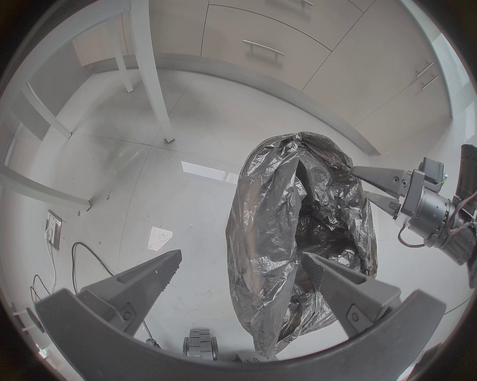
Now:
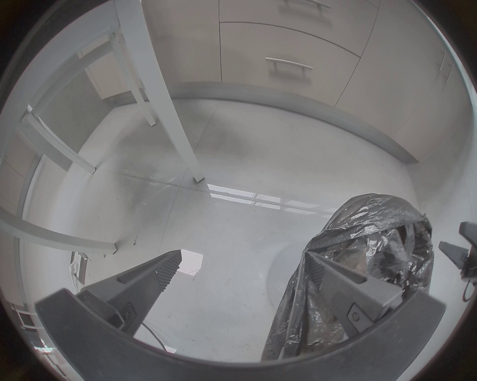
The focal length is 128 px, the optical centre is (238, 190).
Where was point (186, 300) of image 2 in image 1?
[154, 247]
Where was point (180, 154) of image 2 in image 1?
[156, 113]
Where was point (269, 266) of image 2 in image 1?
[226, 215]
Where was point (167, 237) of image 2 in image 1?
[139, 190]
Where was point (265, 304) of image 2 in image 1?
[224, 249]
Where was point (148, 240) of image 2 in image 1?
[121, 193]
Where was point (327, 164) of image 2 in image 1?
hidden
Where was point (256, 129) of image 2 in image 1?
[226, 102]
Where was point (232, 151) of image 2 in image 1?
[202, 118]
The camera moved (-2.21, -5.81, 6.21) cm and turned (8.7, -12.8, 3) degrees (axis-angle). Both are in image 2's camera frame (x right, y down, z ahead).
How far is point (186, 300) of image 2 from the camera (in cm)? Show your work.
Match in image 1: (154, 247)
Lens distortion: too large to triangulate
Estimated depth: about 22.9 cm
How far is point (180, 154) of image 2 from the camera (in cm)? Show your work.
Match in image 1: (156, 113)
Lens distortion: too large to triangulate
Estimated depth: about 23.3 cm
